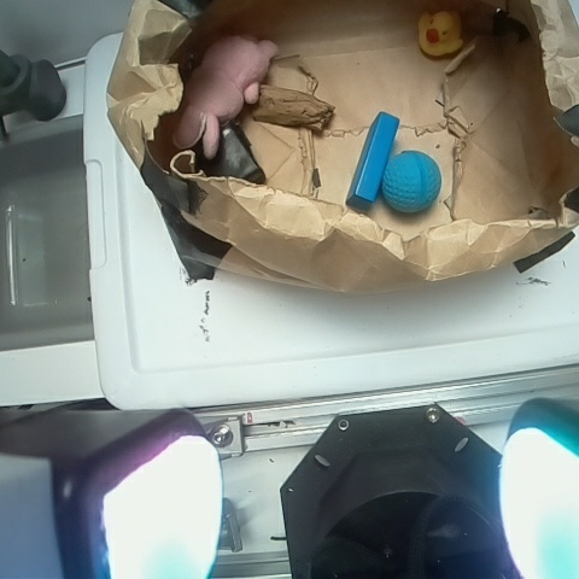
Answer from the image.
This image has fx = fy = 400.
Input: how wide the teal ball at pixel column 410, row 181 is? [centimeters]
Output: 3.9 cm or so.
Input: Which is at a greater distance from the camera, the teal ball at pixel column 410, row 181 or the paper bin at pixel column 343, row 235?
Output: The teal ball is more distant.
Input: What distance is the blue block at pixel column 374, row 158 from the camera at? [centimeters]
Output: The blue block at pixel column 374, row 158 sits about 26.2 cm away.
